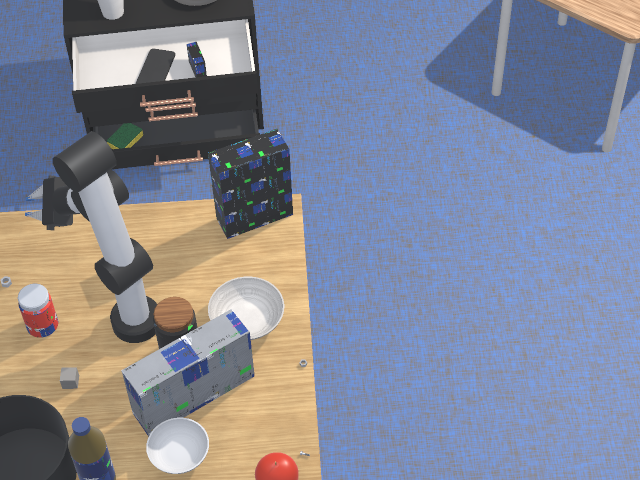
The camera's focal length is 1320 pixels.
The range from the camera to pixel (x=0, y=334) is 2.59 m.
The picture puts the bowl seen at (x=249, y=304) at a depth of 2.62 m.
Pixel (x=213, y=334) lies at roughly 2.40 m from the camera.
